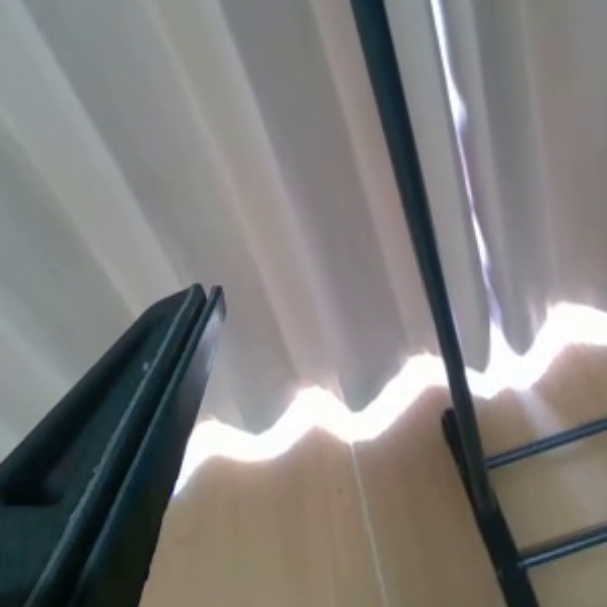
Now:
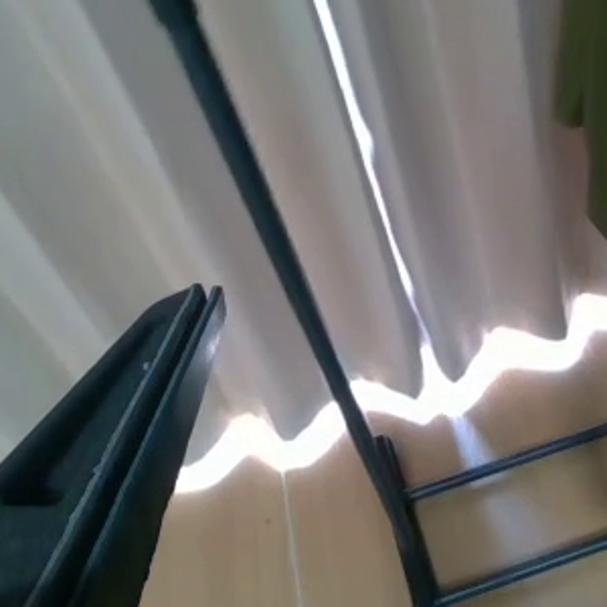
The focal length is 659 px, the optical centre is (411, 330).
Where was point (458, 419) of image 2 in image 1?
[525, 392]
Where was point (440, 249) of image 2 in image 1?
[518, 219]
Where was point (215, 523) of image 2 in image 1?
[285, 492]
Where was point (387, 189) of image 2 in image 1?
[475, 161]
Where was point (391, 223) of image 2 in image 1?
[475, 191]
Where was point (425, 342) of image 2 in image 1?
[495, 317]
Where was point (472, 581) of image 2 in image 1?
[552, 545]
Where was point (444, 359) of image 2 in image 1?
[512, 333]
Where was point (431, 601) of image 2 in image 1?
[513, 564]
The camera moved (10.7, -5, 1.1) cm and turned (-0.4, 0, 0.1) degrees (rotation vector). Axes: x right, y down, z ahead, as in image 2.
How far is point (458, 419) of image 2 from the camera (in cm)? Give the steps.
Match in image 1: (525, 392)
Lens distortion: small
With the camera's turn undone = (525, 392) rotated by (0.4, 0, -0.1) degrees = (525, 387)
Disparity in x = 525 - 458 = 67 px
Pixels from centre = 525 - 411 = 114 px
Depth = (focal length * move right - pixels from centre * move ahead) / disparity = (659 * 10.7 - 114 * 1.1) / 67 = (7051.3 - 125.4) / 67 = 6925.9 / 67 = 103.4 cm
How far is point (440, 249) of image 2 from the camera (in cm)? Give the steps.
Match in image 1: (518, 219)
Lens distortion: small
With the camera's turn undone = (518, 219) rotated by (0.4, 0, -0.1) degrees = (518, 214)
Disparity in x = 518 - 440 = 78 px
Pixels from centre = 518 - 411 = 107 px
Depth = (focal length * move right - pixels from centre * move ahead) / disparity = (659 * 10.7 - 107 * 1.1) / 78 = (7051.3 - 117.7) / 78 = 6933.6 / 78 = 88.9 cm
